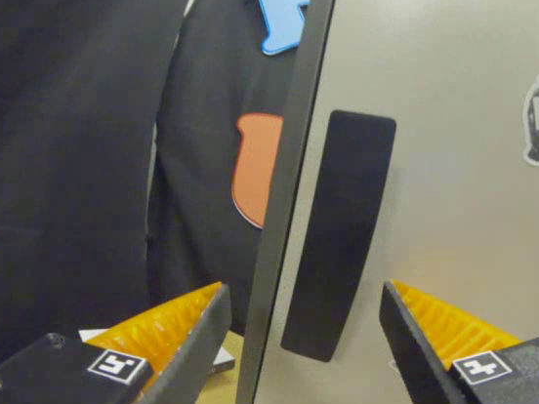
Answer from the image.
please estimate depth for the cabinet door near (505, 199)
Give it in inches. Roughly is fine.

Approx. 5 inches.

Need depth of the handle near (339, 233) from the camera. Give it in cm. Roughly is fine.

Approx. 13 centimeters.

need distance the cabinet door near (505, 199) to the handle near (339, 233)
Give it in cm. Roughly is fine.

Approx. 8 centimeters.

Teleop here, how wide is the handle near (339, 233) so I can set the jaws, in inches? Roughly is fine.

Approx. 1 inch.

